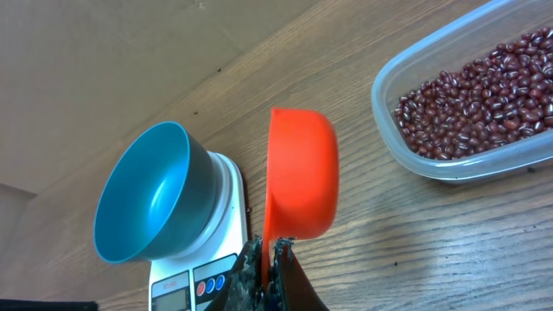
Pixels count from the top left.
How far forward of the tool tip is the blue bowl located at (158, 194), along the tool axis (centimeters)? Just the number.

26

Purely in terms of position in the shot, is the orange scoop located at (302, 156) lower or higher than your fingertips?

higher

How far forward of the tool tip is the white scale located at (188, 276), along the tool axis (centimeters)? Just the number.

16

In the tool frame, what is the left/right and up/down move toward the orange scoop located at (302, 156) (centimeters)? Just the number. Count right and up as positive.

(1, 3)

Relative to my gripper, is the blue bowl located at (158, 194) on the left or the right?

left

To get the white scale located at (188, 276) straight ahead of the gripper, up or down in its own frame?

down

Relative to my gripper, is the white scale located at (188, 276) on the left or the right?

left

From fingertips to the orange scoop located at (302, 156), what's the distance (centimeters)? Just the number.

4

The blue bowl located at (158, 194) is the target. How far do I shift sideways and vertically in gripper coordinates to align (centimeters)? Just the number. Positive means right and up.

(-16, -14)

